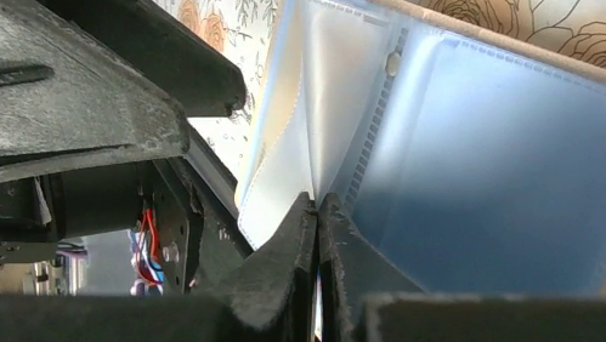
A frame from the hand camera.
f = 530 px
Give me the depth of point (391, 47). 5 inches.
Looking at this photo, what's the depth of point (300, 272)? 4 inches, roughly.
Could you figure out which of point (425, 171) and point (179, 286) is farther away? Point (179, 286) lies farther out.
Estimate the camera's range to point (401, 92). Somewhere near 5 inches.
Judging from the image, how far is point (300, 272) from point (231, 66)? Somewhere around 3 inches.
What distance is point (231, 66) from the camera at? The depth is 6 inches.
